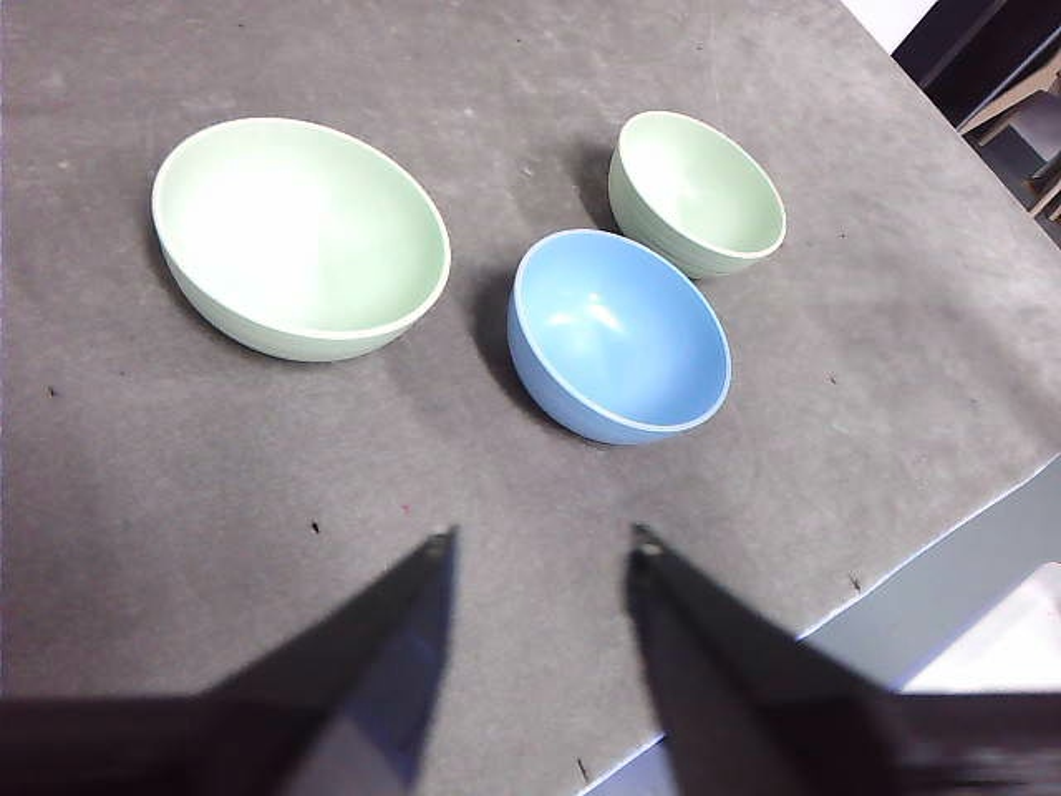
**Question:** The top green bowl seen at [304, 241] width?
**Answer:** 137 millimetres

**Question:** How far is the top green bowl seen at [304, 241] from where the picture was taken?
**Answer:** 414 millimetres

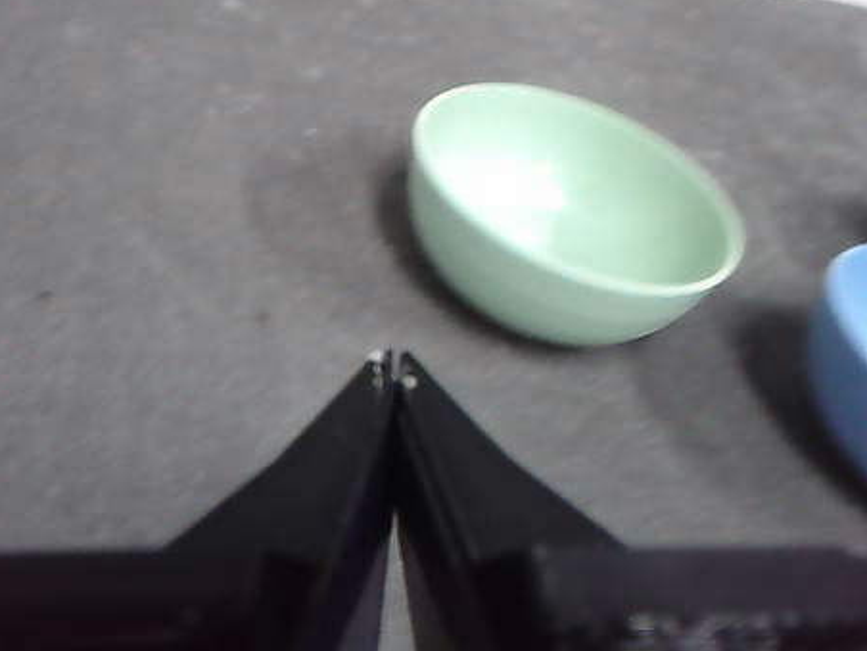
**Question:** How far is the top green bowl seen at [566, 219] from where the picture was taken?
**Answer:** 404 millimetres

